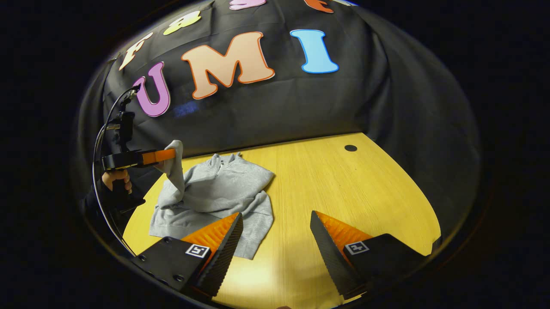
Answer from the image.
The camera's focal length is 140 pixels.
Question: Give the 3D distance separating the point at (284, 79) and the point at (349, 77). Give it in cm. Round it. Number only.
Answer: 30

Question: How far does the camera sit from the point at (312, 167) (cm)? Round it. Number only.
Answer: 47

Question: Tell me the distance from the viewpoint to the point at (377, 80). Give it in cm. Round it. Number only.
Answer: 44

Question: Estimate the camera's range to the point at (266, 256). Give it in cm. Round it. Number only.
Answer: 22

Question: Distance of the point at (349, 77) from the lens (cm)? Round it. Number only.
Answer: 45

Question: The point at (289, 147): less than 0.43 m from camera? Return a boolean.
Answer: False

